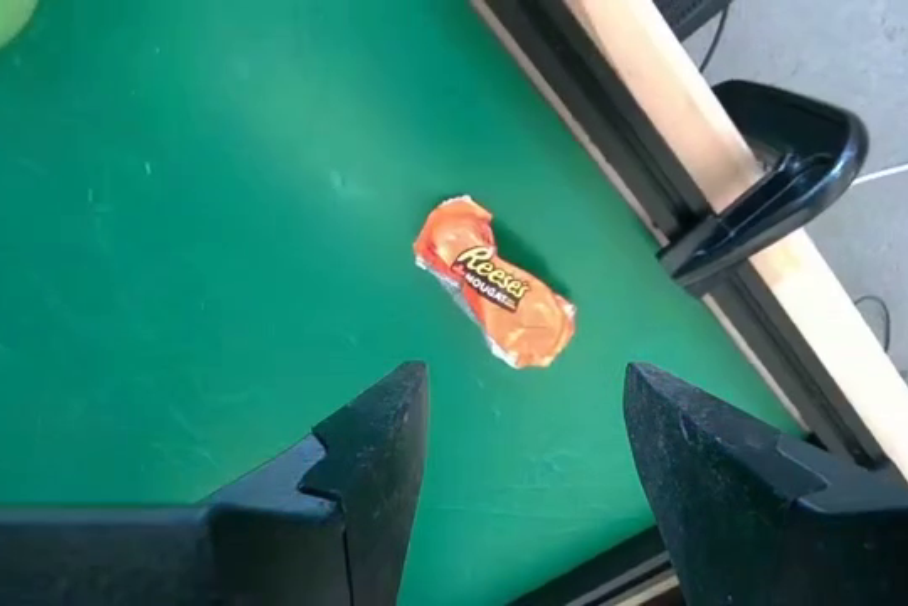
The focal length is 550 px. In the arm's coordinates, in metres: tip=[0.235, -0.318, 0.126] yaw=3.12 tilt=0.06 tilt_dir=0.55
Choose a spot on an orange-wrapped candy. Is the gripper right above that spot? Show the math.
Orange-wrapped candy: pixel (522, 313)
Spot straight below the gripper: (527, 230)
Gap right in the picture ≈ -0.001 m
Gap up in the picture ≈ -0.028 m
Picture right, in the arm's axes = (cos(yaw), sin(yaw)) = (cos(3.12), sin(3.12)) = (-1.000, 0.022)
Picture up, in the arm's axes = (-sin(yaw), cos(yaw)) = (-0.022, -1.000)
Move = gap right × picture right + gap up × picture up = -0.001 × (-1.000, 0.022) + (-0.028) × (-0.022, -1.000) = (0.002, 0.028) m
Goal = tip + move = (0.235, -0.318) + (0.002, 0.028) = (0.237, -0.290) m
Distance to move = √(0.002² + 0.028²) = 0.028 m
Lined up (within 0.02 m)? 0.028 ≥ 0.02, so no
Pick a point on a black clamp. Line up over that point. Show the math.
Black clamp: pixel (806, 137)
Spot straight below the gripper: (527, 230)
Gap right in the picture ≈ 0.099 m
Gap up in the picture ≈ 0.039 m
Picture right, in the arm's axes = (cos(yaw), sin(yaw)) = (cos(3.12), sin(3.12)) = (-1.000, 0.022)
Picture up, in the arm's axes = (-sin(yaw), cos(yaw)) = (-0.022, -1.000)
Move = gap right × picture right + gap up × picture up = 0.099 × (-1.000, 0.022) + 0.039 × (-0.022, -1.000) = (-0.100, -0.037) m
Goal = tip + move = (0.235, -0.318) + (-0.100, -0.037) = (0.135, -0.355) m
Distance to move = √((-0.100)² + (-0.037)²) = 0.107 m
Lined up before moving (within 0.02 m)? 0.107 ≥ 0.02, so no
